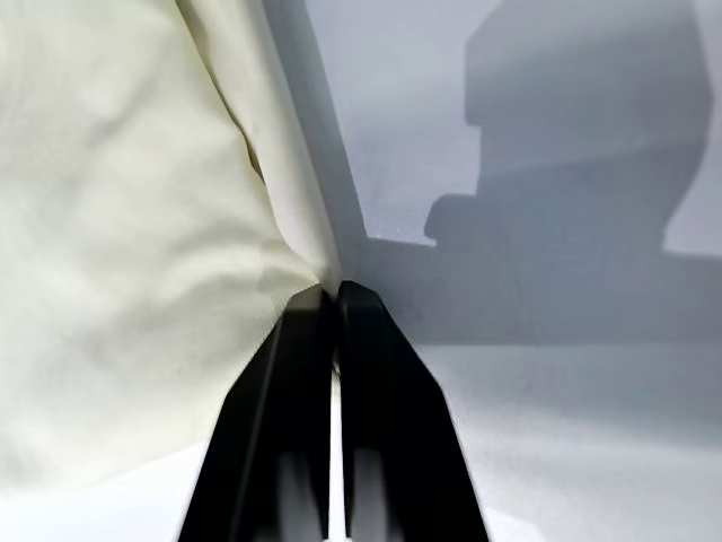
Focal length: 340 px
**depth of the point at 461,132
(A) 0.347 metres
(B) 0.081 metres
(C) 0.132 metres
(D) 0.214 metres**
(B) 0.081 metres

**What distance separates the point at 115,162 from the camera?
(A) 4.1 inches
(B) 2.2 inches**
(A) 4.1 inches

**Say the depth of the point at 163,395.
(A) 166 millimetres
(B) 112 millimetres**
(B) 112 millimetres

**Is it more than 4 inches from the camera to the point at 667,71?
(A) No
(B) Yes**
(A) No

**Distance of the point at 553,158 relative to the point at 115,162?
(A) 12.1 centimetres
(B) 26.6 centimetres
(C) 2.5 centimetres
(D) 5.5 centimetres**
(A) 12.1 centimetres

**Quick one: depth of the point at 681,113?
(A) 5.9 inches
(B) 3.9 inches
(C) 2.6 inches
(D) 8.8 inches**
(C) 2.6 inches

